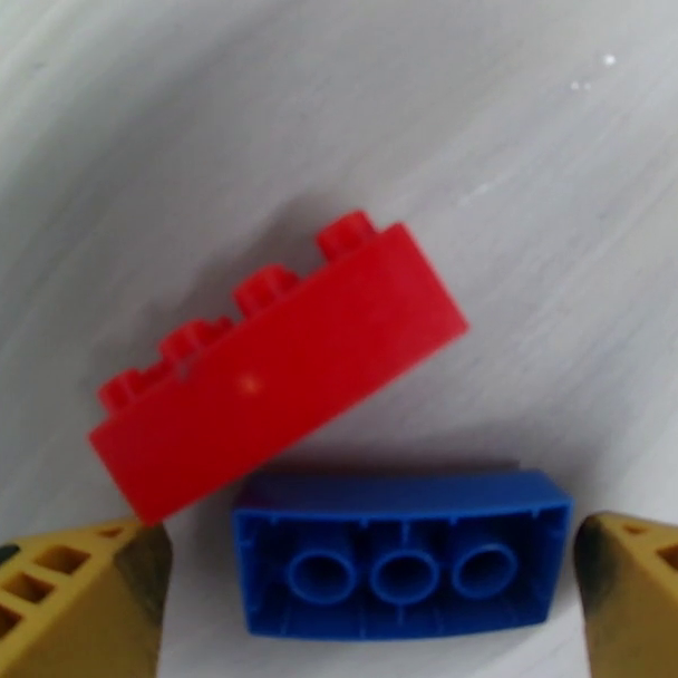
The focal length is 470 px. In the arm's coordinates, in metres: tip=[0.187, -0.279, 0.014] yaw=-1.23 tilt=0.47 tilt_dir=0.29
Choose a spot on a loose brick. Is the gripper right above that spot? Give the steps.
Loose brick: pixel (402, 569)
Going straight down, the gripper lands at: (374, 553)
Error right in the picture: about 0.005 m
Error up in the picture: about -0.001 m
Picture right, in the arm's axes = (cos(yaw), sin(yaw)) = (cos(-1.23), sin(-1.23)) = (0.334, -0.942)
Picture up, in the arm's axes = (-sin(yaw), cos(yaw)) = (0.942, 0.334)
Move = error right * picture right + error up * picture up = 0.005 * (0.334, -0.942) + (-0.001) * (0.942, 0.334) = (0.001, -0.005) m
Target = tip + move = (0.187, -0.279) + (0.001, -0.005) = (0.188, -0.284) m
Distance to move = sqrt(0.001^2 + (-0.005)^2) = 0.005 m
Lined up (within 0.02 m)? 0.005 < 0.02, so yes
